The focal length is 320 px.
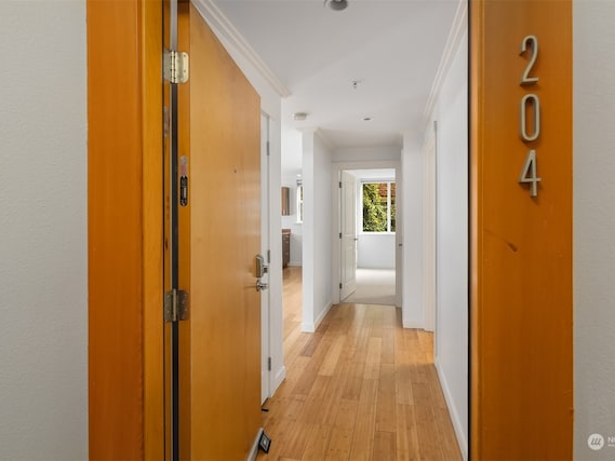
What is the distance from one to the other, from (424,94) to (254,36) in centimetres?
155

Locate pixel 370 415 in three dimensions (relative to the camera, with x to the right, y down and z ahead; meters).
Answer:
(0.42, 1.21, 2.11)

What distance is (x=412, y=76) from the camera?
7.86 feet

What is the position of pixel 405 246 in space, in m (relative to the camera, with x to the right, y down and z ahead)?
(1.20, 0.20, 3.87)

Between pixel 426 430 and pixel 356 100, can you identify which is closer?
pixel 426 430

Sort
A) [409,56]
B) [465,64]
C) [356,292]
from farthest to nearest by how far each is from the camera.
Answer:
1. [356,292]
2. [409,56]
3. [465,64]

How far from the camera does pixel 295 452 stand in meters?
1.78

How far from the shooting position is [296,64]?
2242 mm

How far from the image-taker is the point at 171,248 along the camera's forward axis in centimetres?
102

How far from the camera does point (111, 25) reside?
0.85 metres

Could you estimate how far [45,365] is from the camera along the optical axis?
79 centimetres

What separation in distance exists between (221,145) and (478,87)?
3.03ft

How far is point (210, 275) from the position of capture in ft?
3.91

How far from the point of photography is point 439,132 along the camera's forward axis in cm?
253

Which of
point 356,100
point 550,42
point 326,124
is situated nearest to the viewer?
point 550,42

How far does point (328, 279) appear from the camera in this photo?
4.63 metres

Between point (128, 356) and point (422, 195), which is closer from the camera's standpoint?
point (128, 356)

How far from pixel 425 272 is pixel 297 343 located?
166 cm

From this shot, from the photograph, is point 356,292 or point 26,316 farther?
point 356,292

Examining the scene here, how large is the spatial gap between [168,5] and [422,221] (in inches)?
135

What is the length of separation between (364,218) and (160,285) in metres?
8.26

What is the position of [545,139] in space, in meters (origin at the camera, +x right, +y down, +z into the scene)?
(0.49, -0.19, 0.64)

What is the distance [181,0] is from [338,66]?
1418 millimetres
